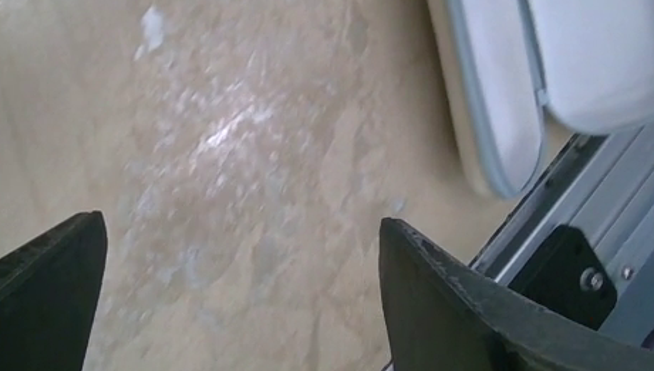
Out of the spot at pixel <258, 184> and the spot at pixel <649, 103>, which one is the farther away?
spot at pixel <649, 103>
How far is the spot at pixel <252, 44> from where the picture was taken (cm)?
25.8
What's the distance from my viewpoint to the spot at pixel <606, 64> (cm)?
34.3
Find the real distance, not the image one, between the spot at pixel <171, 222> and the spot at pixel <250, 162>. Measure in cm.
4.3
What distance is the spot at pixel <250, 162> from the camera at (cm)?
26.9
